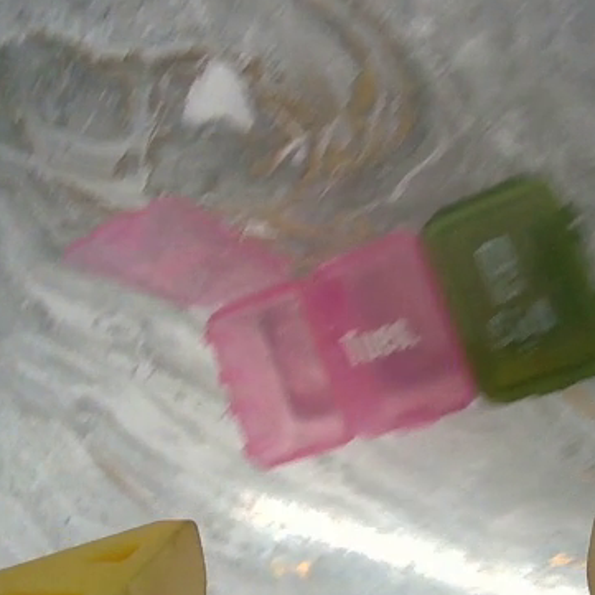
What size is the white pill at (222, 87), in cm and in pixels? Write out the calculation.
Physical size ≈ 1.5 cm
Edge pixels: (218, 121), (225, 63)
Size in the image = √((225 − 218)² + (121 − 63)²) = 58 px
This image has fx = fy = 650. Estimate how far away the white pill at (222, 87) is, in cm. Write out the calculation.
Depth = focal length × physical size ÷ size in the image = 650 × 1.5 ÷ 58 = 16.8 cm
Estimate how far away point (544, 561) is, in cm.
15.1
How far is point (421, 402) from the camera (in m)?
0.135
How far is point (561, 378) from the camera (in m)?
0.125
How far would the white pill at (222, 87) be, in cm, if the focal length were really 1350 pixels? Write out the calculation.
Depth = focal length × physical size ÷ size in the image = 1350 × 1.5 ÷ 58 = 34.9 cm
